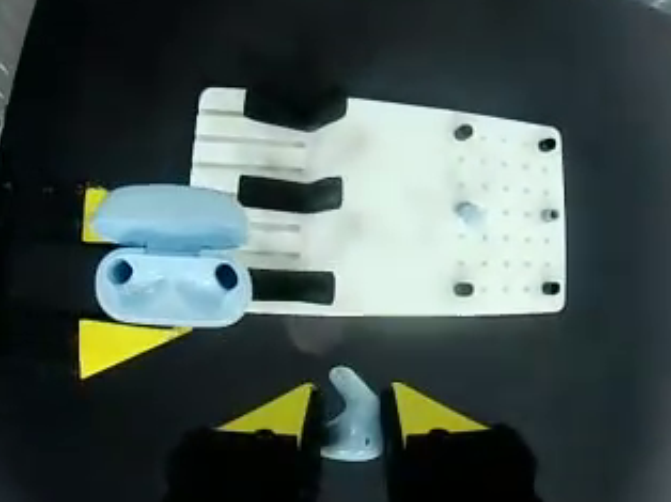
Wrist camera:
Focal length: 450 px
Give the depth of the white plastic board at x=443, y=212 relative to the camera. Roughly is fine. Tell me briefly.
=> It's roughly 0.33 m from the lens.
